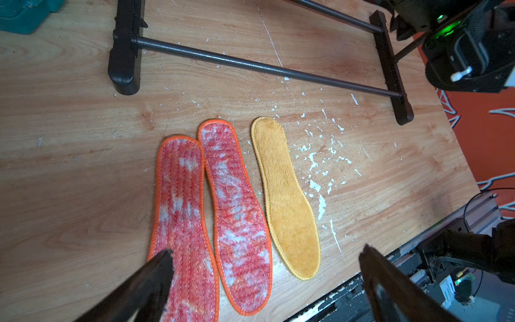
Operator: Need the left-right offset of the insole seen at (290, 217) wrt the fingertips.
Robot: 4.6 centimetres right
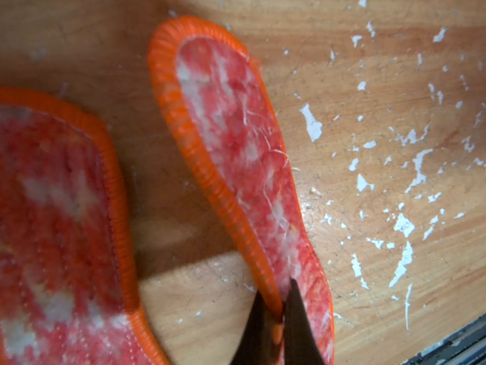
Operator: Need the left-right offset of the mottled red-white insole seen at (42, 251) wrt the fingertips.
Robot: 9.1 centimetres left
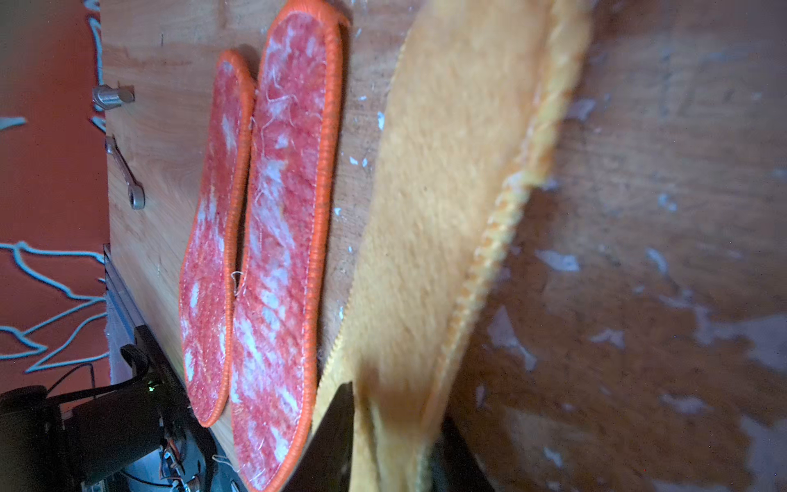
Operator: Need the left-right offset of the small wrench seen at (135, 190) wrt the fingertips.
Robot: 25.4 centimetres left
